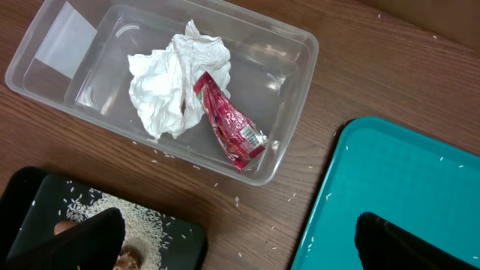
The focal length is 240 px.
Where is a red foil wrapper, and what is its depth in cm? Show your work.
Location: (242, 141)
Edges: (193, 89), (255, 157)
Size in the image = sqrt((255 - 193)^2 + (157 - 89)^2) = 92 px
True size ≈ 12.8 cm
Depth = focal length * true size / size in the image = 240 * 12.8 / 92 = 33.4 cm
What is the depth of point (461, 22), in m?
0.36
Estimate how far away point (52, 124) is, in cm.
36.7
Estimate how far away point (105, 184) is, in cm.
35.3
